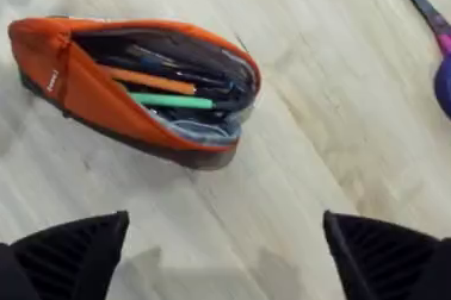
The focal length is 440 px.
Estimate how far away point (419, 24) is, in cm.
52.5
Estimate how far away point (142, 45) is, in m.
0.398
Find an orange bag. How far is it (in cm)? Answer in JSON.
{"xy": [62, 45], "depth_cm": 35.2}
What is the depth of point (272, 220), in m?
0.468
